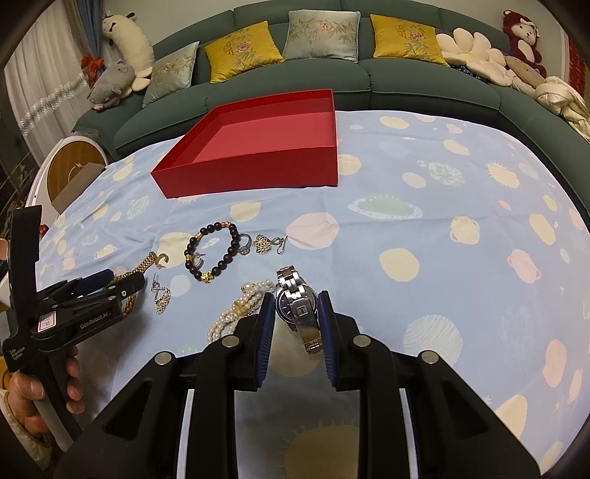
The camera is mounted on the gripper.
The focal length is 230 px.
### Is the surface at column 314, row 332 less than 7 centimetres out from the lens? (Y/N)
N

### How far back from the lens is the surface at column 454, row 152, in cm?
That's 25.8 centimetres.

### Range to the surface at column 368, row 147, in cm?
Roughly 28.6 centimetres.

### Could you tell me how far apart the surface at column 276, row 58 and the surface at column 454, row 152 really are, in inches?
45.1 inches

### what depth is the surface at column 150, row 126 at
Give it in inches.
Roughly 34.6 inches.

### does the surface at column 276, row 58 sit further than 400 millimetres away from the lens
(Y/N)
Y

